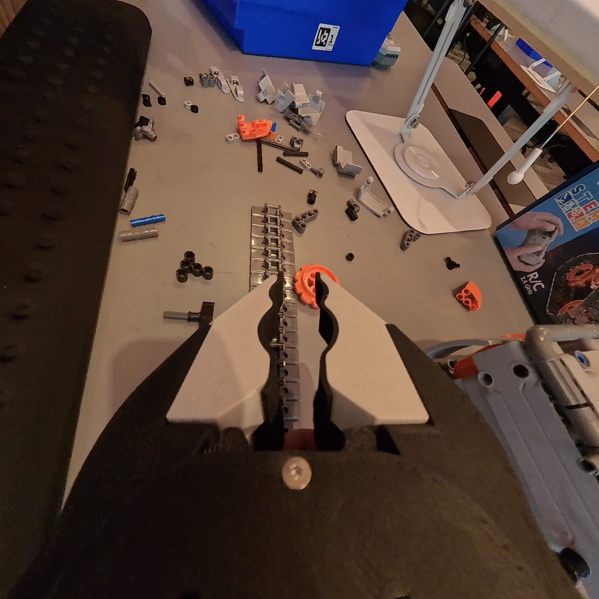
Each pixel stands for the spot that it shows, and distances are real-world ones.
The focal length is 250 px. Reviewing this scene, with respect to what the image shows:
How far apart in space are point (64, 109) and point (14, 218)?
0.353ft

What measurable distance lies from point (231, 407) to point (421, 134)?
49.3cm

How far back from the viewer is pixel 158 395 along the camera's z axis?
0.223 ft

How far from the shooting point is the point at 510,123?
7.873ft

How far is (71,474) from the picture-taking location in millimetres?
124

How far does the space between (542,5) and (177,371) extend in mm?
349

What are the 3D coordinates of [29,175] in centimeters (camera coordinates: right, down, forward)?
(-17.3, -7.9, 16.1)

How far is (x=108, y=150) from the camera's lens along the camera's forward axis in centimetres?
19.3

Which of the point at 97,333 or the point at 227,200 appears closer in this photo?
the point at 97,333

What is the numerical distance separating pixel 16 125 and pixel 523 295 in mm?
502

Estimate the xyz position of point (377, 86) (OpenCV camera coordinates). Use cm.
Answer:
(13.8, -37.7, 44.4)

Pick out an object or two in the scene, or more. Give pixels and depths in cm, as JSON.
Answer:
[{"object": "grey tread track", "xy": [272, 240], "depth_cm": 22.3}, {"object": "printed box", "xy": [557, 243], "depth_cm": 27.8}, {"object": "black studded mat", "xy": [48, 194], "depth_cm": 16.0}, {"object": "blue bin", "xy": [304, 29], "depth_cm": 35.7}, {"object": "grey built model", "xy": [534, 405], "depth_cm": 10.2}, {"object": "orange wedge", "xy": [468, 294], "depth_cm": 26.0}]

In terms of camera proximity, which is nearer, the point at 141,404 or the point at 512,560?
the point at 512,560

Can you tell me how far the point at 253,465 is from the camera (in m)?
0.050

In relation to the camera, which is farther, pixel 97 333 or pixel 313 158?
pixel 313 158

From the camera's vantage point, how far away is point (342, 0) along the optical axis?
0.346m

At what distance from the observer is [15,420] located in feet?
0.370

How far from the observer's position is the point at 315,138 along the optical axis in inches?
12.47
